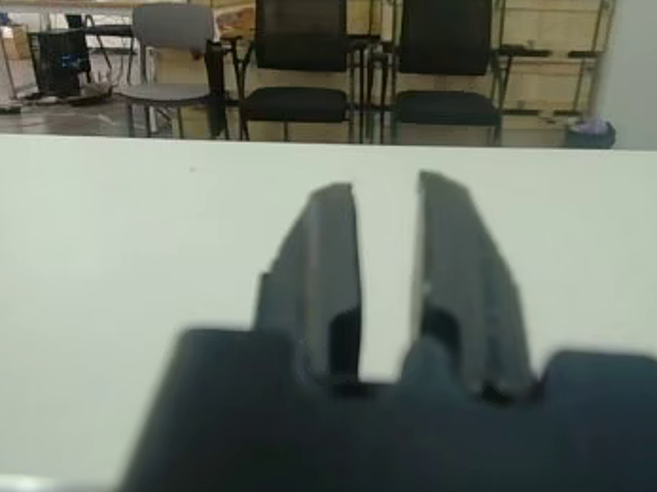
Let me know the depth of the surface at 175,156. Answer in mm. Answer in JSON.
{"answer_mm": 611}
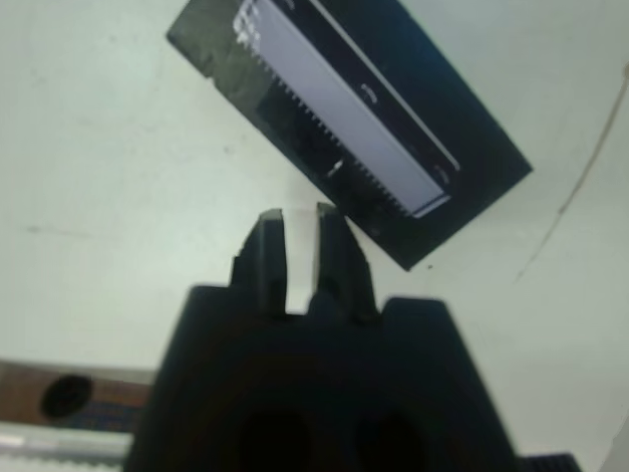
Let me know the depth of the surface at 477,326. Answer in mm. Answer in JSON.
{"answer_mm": 148}
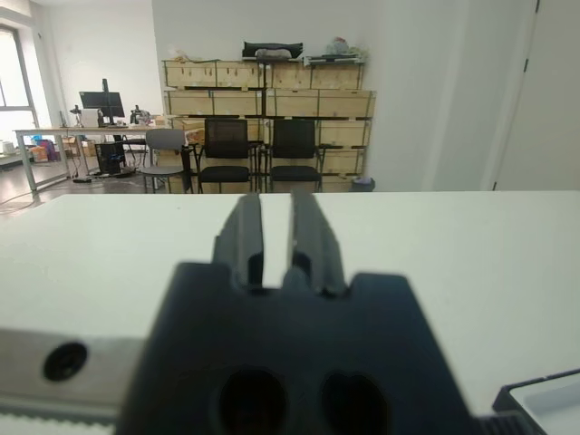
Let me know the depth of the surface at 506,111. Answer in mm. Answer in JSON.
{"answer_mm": 2469}
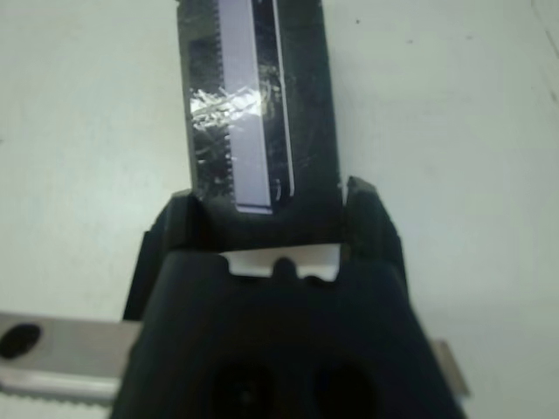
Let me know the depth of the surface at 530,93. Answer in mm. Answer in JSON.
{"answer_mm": 134}
